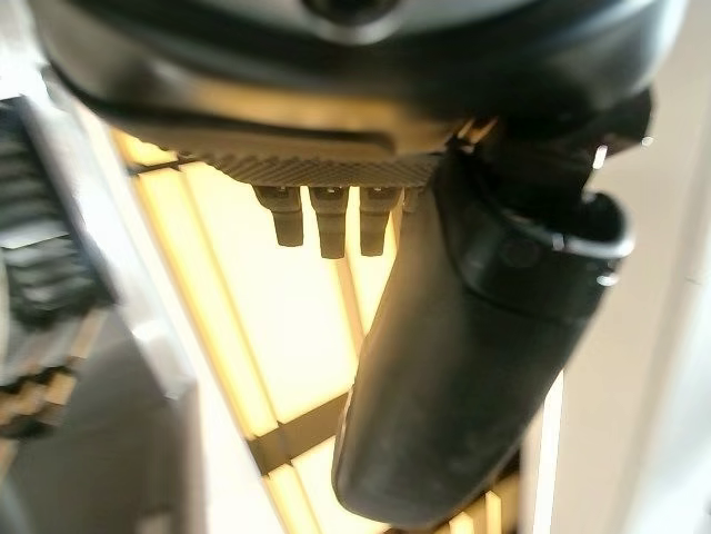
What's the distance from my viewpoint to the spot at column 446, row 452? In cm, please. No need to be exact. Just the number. 7
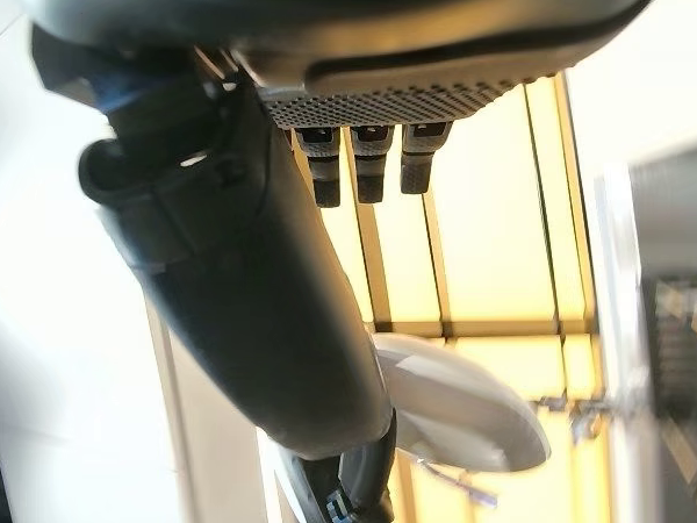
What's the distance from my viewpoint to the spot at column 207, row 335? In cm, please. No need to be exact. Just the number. 7
